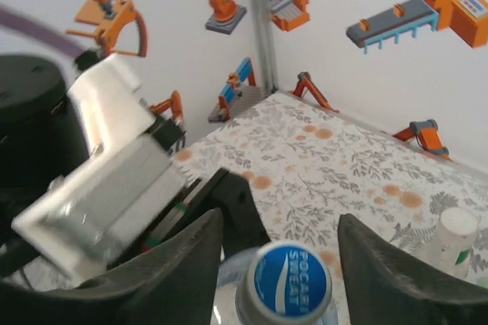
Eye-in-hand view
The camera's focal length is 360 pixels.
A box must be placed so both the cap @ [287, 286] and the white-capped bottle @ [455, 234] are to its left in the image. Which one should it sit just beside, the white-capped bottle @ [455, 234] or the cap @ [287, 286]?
the white-capped bottle
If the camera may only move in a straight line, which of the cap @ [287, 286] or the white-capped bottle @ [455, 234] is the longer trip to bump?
the white-capped bottle
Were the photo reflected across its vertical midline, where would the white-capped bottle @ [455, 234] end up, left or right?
left
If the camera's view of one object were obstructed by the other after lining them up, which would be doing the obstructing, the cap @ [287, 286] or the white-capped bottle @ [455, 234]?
the cap
